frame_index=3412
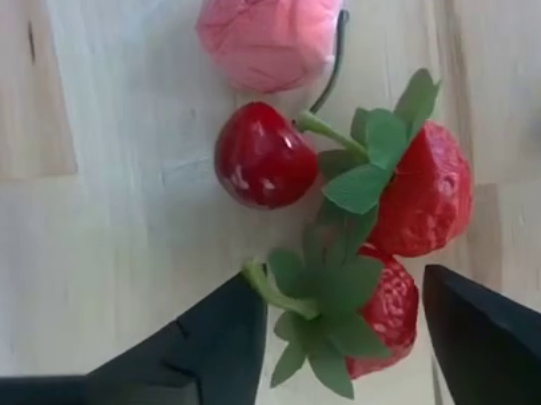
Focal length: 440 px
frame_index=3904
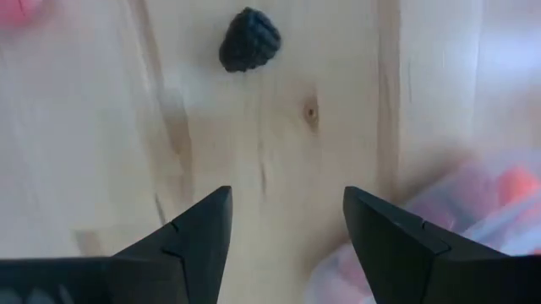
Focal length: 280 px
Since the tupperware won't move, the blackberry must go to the right in the image to meet it.
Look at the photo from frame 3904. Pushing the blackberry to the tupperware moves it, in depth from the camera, farther
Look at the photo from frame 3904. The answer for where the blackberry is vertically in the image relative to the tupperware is up.
